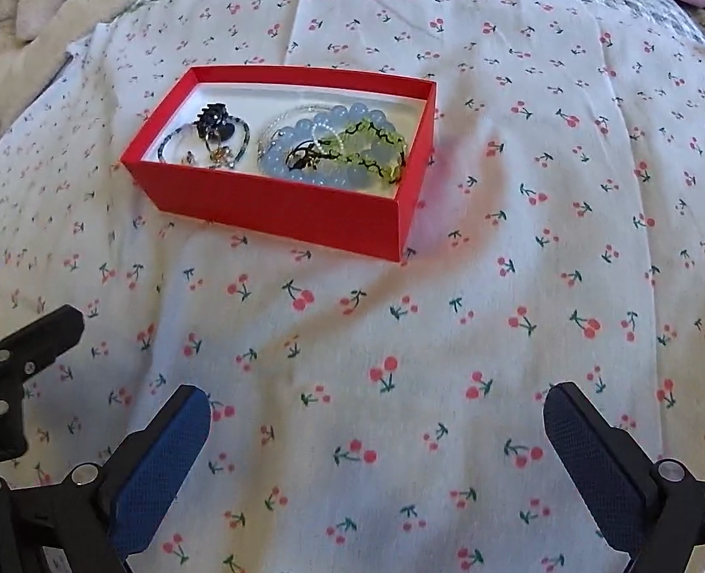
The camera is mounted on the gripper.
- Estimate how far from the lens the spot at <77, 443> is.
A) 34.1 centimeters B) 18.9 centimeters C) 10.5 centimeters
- B) 18.9 centimeters
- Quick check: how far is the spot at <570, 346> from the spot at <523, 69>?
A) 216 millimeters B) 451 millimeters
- A) 216 millimeters
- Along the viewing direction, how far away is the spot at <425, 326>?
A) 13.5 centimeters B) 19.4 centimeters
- B) 19.4 centimeters
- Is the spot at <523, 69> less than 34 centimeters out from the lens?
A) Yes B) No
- A) Yes
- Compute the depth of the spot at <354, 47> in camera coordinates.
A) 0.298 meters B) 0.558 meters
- A) 0.298 meters
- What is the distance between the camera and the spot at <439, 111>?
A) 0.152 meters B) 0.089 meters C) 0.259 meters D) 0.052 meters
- C) 0.259 meters
